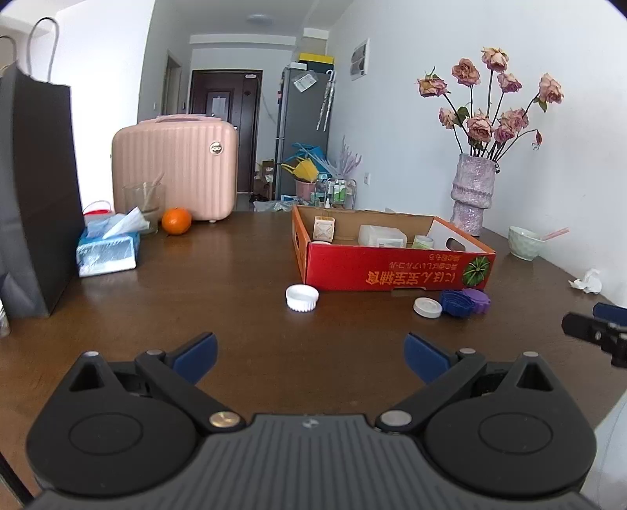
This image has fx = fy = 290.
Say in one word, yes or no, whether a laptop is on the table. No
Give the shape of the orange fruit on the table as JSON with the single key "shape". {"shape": "round"}
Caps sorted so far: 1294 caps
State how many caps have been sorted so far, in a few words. 1294 caps
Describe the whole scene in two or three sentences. A dark brown table holds an open red cardboard box, several loose caps, a vase of dried-looking pink flowers, an orange fruit and a pink ribbed case. A dark bag and a pack of tissues sit on the left, and a black gripper reaches in from the bottom. Behind the table are white walls, a grey fridge and a dark door.
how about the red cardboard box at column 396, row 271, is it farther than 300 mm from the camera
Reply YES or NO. YES
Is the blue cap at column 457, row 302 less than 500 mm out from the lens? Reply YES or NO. YES
